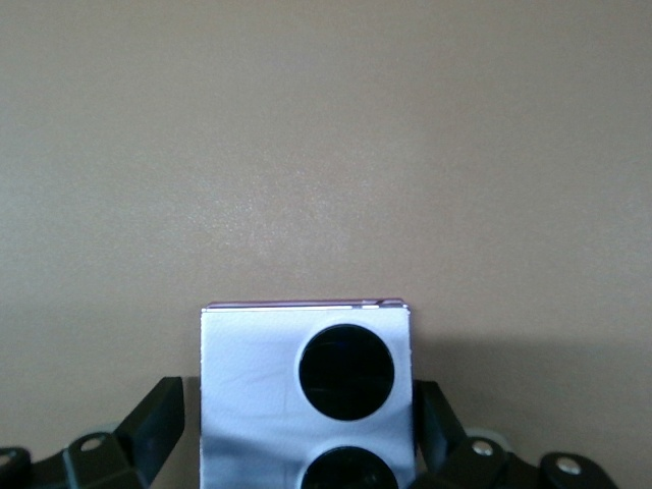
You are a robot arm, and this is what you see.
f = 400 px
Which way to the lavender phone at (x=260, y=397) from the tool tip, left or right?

Left, judging by the image.

